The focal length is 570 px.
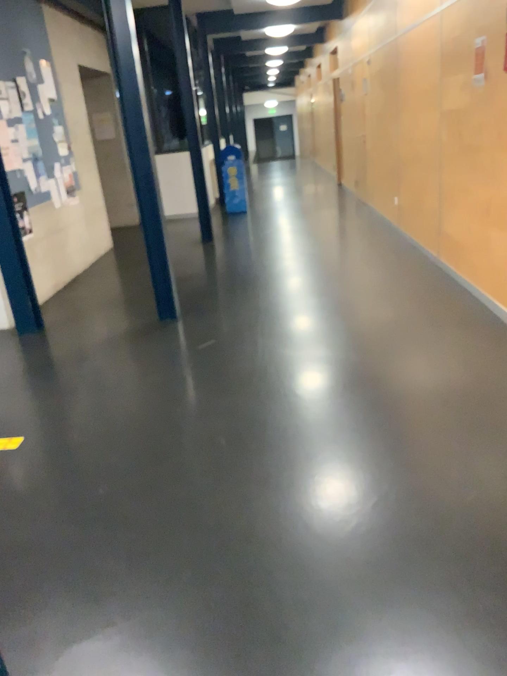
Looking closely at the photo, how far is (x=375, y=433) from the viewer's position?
2.61 meters

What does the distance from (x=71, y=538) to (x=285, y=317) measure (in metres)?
2.46

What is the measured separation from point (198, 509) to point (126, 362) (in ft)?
5.65

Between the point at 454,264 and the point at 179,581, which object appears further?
the point at 454,264

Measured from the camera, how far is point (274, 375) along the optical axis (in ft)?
10.9

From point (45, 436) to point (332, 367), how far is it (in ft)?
5.34

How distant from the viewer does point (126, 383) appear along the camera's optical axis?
3426mm

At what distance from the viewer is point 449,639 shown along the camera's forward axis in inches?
61.5

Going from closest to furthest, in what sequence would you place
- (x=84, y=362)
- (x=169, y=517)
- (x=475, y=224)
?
1. (x=169, y=517)
2. (x=84, y=362)
3. (x=475, y=224)

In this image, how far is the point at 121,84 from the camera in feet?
12.9

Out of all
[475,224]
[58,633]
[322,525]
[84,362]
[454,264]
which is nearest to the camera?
[58,633]

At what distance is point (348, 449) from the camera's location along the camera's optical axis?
250cm

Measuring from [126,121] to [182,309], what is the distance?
1494mm

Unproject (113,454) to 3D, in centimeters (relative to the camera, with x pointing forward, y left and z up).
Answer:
(267, 65, -58)

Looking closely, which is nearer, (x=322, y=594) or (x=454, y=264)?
(x=322, y=594)

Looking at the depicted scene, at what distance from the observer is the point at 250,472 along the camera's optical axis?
2412 millimetres

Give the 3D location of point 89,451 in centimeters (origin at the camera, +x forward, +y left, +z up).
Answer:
(272, 78, -58)

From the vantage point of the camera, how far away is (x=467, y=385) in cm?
292

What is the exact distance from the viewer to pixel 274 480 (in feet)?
7.68

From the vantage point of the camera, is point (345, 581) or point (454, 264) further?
point (454, 264)

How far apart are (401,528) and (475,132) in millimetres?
3071

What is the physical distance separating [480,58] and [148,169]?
2.40m

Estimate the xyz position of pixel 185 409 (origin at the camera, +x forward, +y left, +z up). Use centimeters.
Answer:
(302, 36, -42)
